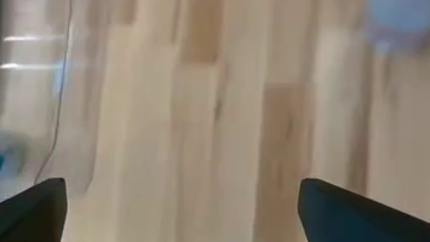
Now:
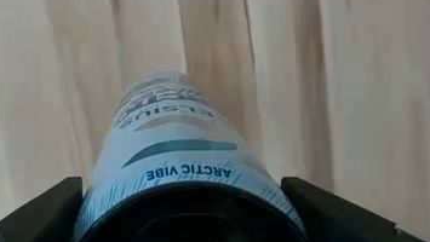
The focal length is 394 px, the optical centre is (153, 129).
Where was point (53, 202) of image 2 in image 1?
on the gripper
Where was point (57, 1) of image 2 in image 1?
[178, 106]
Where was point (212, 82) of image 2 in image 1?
[274, 185]
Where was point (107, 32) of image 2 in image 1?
[206, 133]
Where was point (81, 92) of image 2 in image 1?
[179, 170]
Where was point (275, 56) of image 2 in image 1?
[327, 177]
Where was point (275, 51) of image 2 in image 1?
[328, 173]
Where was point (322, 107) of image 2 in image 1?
hidden
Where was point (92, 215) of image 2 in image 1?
moved
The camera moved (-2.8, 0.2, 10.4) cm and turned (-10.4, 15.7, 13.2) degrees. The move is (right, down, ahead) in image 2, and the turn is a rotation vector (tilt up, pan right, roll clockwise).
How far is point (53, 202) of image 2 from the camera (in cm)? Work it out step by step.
In image 1: it moves with the camera, so can't triangulate
Estimated depth ≈ 8.7 cm
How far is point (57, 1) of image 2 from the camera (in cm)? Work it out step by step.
In image 1: (178, 106)
Lens distortion: small
Without the rotation = (178, 106) rotated by (10.4, -15.7, -13.2) degrees = (54, 39)
Shift in y = 39 - 1 = 38 px
Pixels from centre = 39 - 129 = -90 px
Depth = (focal length · move down - pixels from centre · move ahead) / shift = (394 · 0.2 - (-90) · 10.4) / 38 = (78.8 - (-936)) / 38 = 1014.8 / 38 = 26.7 cm
